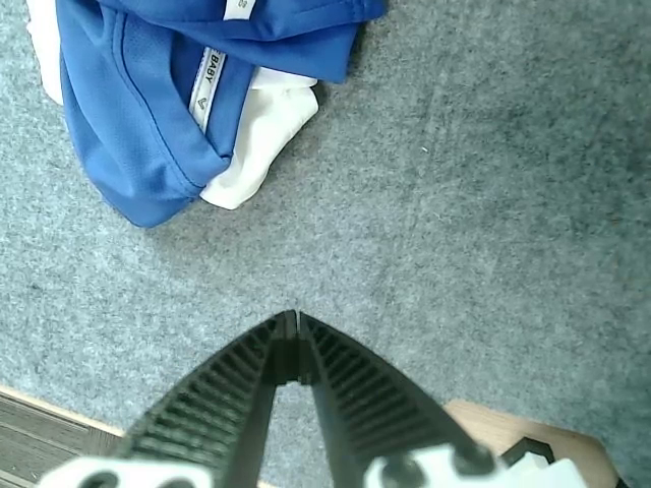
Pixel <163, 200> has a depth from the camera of 23 centimetres.
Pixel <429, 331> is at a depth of 25 centimetres.
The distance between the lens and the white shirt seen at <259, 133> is 23 centimetres.
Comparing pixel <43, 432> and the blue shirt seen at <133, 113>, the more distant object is pixel <43, 432>.
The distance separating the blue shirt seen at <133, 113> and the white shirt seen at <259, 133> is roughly 6 centimetres.
